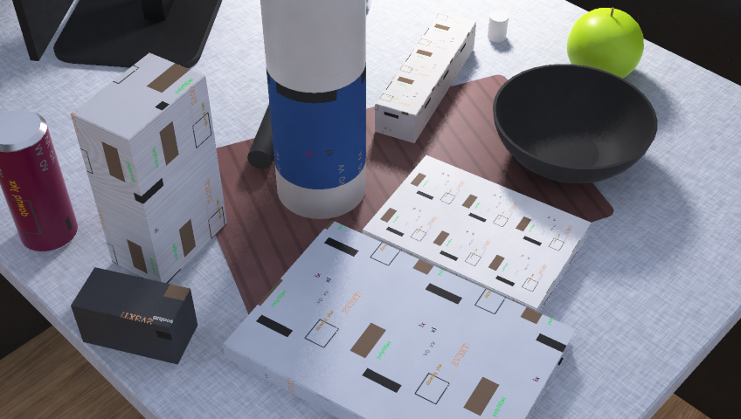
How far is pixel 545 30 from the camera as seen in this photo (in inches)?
45.53

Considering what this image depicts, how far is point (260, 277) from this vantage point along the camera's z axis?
2.902ft

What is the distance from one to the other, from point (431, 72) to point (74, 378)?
91.3 cm

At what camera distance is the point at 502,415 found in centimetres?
76.2

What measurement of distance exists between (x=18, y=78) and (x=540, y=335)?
0.651 m

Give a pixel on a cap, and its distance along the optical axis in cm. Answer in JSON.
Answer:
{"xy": [497, 26], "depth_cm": 112.3}

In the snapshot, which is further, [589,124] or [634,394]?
[589,124]

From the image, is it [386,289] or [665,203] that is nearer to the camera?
[386,289]

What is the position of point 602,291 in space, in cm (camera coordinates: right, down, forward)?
(20.9, 7.4, 87.5)

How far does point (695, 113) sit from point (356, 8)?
45.3cm

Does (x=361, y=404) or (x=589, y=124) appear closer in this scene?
(x=361, y=404)

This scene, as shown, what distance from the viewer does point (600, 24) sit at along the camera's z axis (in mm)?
1038

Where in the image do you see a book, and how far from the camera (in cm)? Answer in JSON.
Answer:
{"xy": [480, 231], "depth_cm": 90.2}

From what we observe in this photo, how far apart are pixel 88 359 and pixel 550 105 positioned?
1.741 feet

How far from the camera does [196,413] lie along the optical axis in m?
0.785

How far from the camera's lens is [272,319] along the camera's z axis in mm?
827

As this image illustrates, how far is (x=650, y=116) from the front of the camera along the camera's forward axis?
96.9 centimetres

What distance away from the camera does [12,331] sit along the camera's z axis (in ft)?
5.348

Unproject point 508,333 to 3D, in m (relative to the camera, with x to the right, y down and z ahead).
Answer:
(0.116, 0.104, 0.818)
